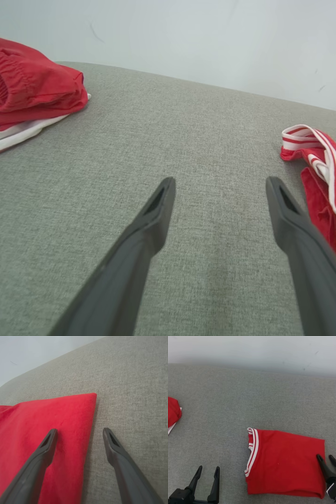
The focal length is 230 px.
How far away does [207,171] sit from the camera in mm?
201

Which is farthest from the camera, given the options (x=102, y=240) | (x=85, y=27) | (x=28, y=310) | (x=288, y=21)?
(x=85, y=27)

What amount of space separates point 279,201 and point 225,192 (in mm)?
103

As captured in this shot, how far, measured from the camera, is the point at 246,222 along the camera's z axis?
0.535 ft

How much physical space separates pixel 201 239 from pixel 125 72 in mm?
326

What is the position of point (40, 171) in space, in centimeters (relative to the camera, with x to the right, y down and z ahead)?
(-9.9, 0.3, 19.9)

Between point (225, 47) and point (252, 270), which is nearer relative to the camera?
point (252, 270)

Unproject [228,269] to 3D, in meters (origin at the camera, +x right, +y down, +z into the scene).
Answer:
(0.039, 0.067, 0.140)

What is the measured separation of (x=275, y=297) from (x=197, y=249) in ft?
0.193

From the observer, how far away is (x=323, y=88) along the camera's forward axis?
496 mm

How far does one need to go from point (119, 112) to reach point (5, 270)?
0.181 meters

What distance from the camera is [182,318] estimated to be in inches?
4.88

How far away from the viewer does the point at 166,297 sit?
132 millimetres

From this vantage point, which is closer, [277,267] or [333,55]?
[277,267]

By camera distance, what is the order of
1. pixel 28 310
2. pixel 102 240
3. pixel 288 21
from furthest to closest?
pixel 288 21, pixel 102 240, pixel 28 310

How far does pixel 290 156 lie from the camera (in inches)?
8.21

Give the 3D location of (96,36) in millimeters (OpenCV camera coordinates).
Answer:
(-162, -302, 563)

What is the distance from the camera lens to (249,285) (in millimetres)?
133

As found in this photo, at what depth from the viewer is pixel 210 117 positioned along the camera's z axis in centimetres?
27.4

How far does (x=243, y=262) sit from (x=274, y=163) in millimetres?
111

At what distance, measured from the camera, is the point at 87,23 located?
1.811 ft

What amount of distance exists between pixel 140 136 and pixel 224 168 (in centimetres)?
9.1

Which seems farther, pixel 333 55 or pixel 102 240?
pixel 333 55
